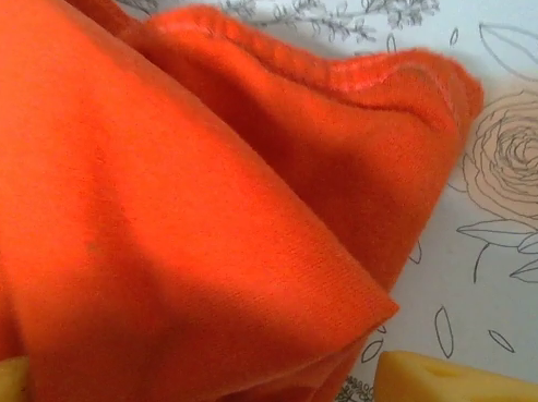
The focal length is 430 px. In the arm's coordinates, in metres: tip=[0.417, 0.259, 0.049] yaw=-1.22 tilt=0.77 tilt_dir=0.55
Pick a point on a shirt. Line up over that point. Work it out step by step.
Shirt: at (128, 223)
Going straight down, the gripper lands at: (212, 374)
Gap right in the image ≈ -0.013 m
Gap up in the image ≈ 0.029 m
Image right, in the arm's axes = (cos(yaw), sin(yaw)) = (cos(-1.22), sin(-1.22)) = (0.344, -0.939)
Image up, in the arm's axes = (-sin(yaw), cos(yaw)) = (0.939, 0.344)
Move = gap right × image right + gap up × image up = -0.013 × (0.344, -0.939) + 0.029 × (0.939, 0.344) = (0.023, 0.022) m
Goal = tip + move = (0.417, 0.259) + (0.023, 0.022) = (0.440, 0.281) m
Distance to move = √(0.023² + 0.022²) = 0.032 m
Already lined up (within 0.02 m)? 0.032 ≥ 0.02, so no
